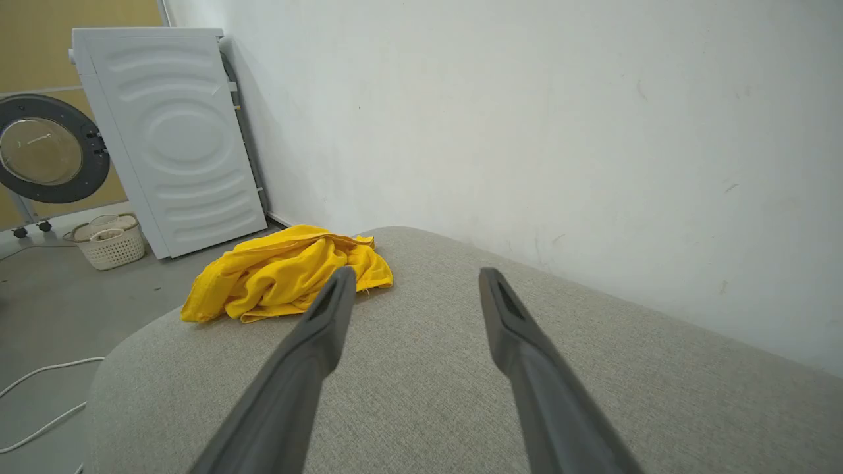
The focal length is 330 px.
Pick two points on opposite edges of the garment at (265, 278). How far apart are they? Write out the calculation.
Real span: about 22.8 cm
Endpoints: (185, 303), (374, 246)
Apparent span = sqrt((374 - 185)^2 + (303 - 246)^2) = 197 px
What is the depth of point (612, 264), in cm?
49.7
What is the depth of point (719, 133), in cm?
35.4
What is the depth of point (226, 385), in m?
0.292
